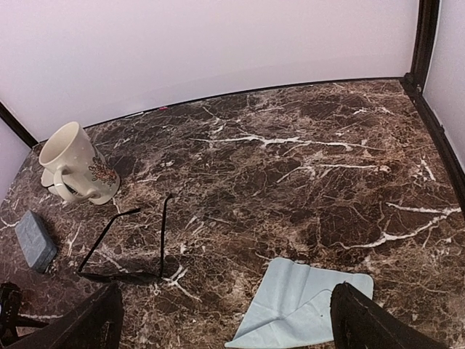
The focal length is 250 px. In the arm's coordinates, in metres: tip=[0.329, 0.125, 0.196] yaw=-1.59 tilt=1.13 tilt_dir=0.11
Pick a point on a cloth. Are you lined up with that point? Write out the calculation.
Cloth: pixel (288, 313)
Where the gripper would land if lowered straight down: (271, 324)
Error right in the picture ≈ 0.019 m
Error up in the picture ≈ 0.012 m
Picture right, in the arm's axes = (cos(yaw), sin(yaw)) = (cos(-1.59), sin(-1.59)) = (-0.019, -1.000)
Picture up, in the arm's axes = (-sin(yaw), cos(yaw)) = (1.000, -0.019)
Move = error right * picture right + error up * picture up = 0.019 * (-0.019, -1.000) + 0.012 * (1.000, -0.019) = (0.012, -0.019) m
New position = tip + move = (0.329, 0.125) + (0.012, -0.019) = (0.341, 0.106) m
Distance to move = sqrt(0.012^2 + (-0.019)^2) = 0.022 m
Lined up (within 0.02 m)? 0.022 >= 0.02, so no
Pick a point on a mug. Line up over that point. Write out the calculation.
Mug: pixel (83, 176)
Where the gripper would land if lowered straight down: (271, 324)
Error right in the picture ≈ -0.270 m
Error up in the picture ≈ 0.203 m
Picture right, in the arm's axes = (cos(yaw), sin(yaw)) = (cos(-1.59), sin(-1.59)) = (-0.019, -1.000)
Picture up, in the arm's axes = (-sin(yaw), cos(yaw)) = (1.000, -0.019)
Move = error right * picture right + error up * picture up = -0.270 * (-0.019, -1.000) + 0.203 * (1.000, -0.019) = (0.208, 0.266) m
New position = tip + move = (0.329, 0.125) + (0.208, 0.266) = (0.537, 0.391) m
Distance to move = sqrt(0.208^2 + 0.266^2) = 0.338 m
Lined up before the move (within 0.02 m)? 0.338 >= 0.02, so no
